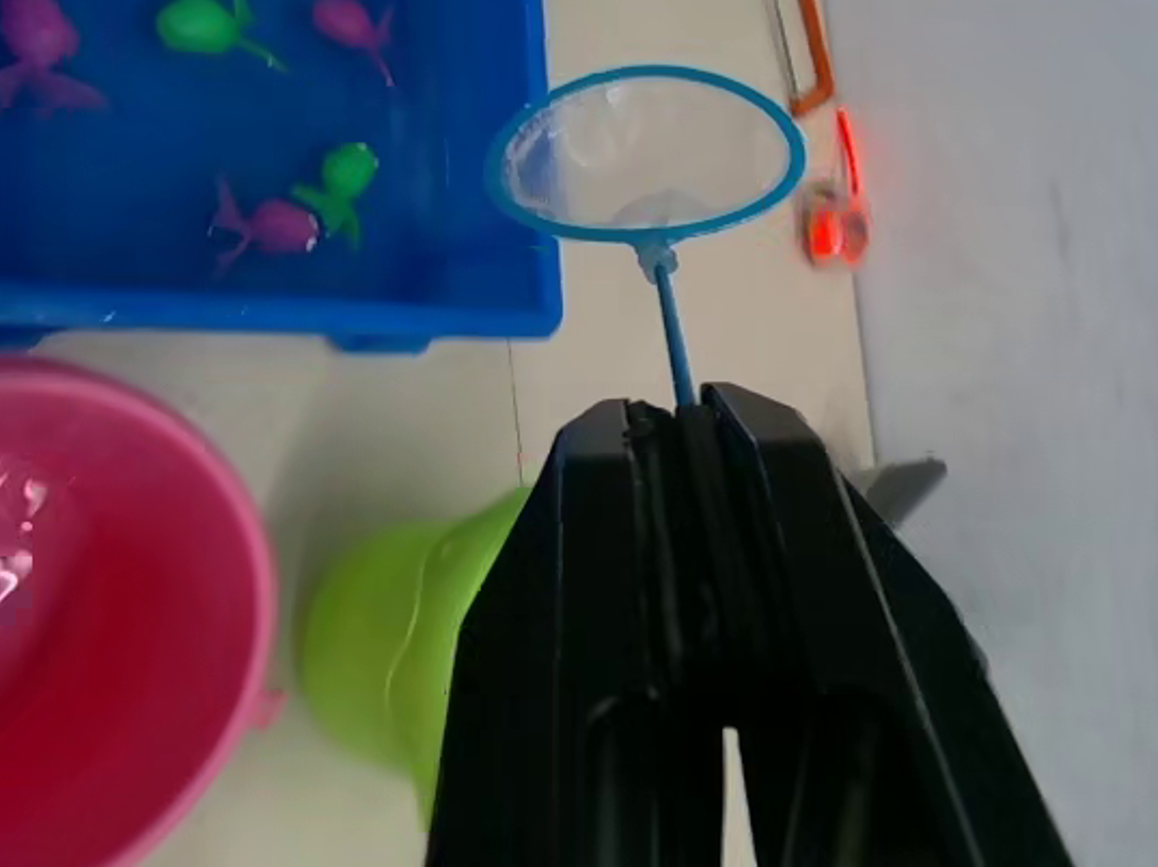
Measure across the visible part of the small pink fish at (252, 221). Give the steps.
Actual span ~ 3.2 cm
Edges: (212, 227), (310, 213)
Apparent span = sqrt((310 - 212)**2 + (227 - 213)**2) = 99 px
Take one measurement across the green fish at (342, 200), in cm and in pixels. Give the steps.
Actual span ~ 2.9 cm
Edges: (322, 221), (378, 164)
Apparent span = sqrt((378 - 322)**2 + (221 - 164)**2) = 80 px
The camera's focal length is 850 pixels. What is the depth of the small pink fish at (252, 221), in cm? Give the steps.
Distance from the camera = focal length * actual span / apparent span = 850 * 3.2 / 99 = 27.5 cm
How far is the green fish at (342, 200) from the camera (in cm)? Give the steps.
Distance from the camera = focal length * actual span / apparent span = 850 * 2.9 / 80 = 30.8 cm
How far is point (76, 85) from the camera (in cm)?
24.4
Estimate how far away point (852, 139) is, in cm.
67.4
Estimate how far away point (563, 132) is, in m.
0.207
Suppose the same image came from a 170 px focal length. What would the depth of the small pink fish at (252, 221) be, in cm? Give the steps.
Distance from the camera = focal length * actual span / apparent span = 170 * 3.2 / 99 = 5.5 cm
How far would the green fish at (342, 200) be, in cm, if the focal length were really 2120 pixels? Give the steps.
Distance from the camera = focal length * actual span / apparent span = 2120 * 2.9 / 80 = 76.8 cm
